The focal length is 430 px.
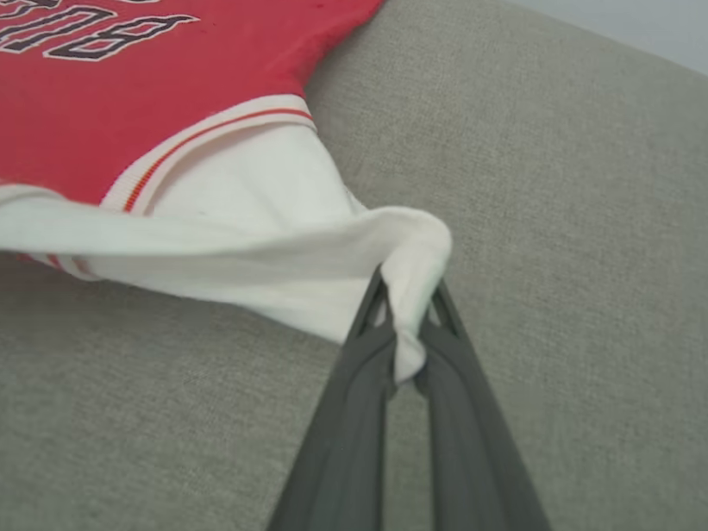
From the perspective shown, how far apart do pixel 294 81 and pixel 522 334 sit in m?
0.164

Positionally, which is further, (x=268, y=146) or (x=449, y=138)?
(x=449, y=138)

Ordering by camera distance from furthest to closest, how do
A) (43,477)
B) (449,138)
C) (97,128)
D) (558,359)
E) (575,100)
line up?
1. (575,100)
2. (449,138)
3. (97,128)
4. (558,359)
5. (43,477)

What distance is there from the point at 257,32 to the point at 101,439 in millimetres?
210

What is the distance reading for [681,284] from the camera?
19.4 centimetres

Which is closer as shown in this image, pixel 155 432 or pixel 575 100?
pixel 155 432

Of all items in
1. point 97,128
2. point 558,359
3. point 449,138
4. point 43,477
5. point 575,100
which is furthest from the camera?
point 575,100

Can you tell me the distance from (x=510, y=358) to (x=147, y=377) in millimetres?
138

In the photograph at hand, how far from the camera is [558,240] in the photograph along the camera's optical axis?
0.649 feet

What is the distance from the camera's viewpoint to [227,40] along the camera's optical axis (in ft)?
0.756

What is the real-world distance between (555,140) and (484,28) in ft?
0.367

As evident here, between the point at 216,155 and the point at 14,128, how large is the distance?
8.9 cm

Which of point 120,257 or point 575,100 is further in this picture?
point 575,100

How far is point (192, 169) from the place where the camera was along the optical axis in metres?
0.184

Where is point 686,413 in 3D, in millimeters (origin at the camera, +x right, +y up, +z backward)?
(142, -64, -165)

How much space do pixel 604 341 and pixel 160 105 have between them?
0.230m

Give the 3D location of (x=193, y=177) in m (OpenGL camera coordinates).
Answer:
(-0.066, 0.037, -0.182)

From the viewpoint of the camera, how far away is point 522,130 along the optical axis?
0.760 ft

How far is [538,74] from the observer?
262mm

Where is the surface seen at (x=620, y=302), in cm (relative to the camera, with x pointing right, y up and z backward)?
(12.6, -1.8, -18.6)

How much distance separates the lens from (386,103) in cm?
22.9

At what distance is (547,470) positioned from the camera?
152mm

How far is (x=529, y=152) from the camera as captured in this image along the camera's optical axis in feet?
0.734
